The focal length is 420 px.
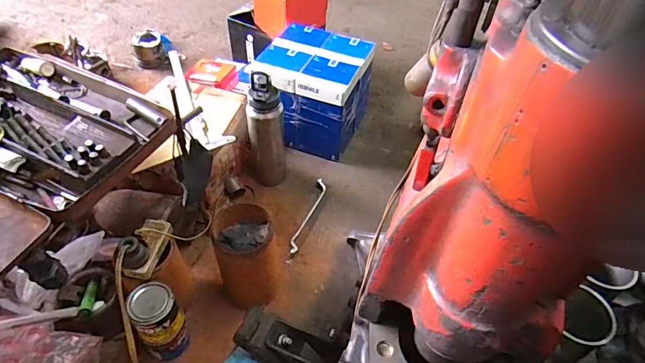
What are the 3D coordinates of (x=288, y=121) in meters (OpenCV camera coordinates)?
(-0.084, -0.146, 1.026)

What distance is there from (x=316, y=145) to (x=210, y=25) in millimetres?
777

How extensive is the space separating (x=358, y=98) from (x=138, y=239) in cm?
63.8

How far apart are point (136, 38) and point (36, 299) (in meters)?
0.897

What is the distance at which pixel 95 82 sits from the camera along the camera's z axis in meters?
0.645

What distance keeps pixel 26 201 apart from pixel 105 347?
343 mm

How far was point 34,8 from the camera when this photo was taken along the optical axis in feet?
5.024

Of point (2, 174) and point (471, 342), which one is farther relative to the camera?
point (2, 174)

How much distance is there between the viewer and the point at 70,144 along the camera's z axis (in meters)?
0.529

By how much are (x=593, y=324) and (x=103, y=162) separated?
2.465ft

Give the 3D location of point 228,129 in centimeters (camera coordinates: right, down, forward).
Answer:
(-20.7, -11.5, 92.0)

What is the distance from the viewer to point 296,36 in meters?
1.061

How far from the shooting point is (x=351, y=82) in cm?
95.9

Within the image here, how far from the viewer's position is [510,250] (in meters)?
0.266

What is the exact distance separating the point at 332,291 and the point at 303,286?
2.31 inches

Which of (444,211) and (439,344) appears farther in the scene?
(439,344)

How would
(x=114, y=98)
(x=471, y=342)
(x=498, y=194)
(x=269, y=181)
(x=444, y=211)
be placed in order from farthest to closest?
(x=269, y=181), (x=114, y=98), (x=471, y=342), (x=444, y=211), (x=498, y=194)

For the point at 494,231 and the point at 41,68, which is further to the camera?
the point at 41,68

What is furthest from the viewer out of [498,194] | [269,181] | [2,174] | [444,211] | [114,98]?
[269,181]

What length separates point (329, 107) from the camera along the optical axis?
96.7cm

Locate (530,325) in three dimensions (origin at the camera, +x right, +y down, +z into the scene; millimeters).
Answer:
(172, 119, 346)

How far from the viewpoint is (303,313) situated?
795 mm

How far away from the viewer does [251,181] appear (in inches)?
39.99
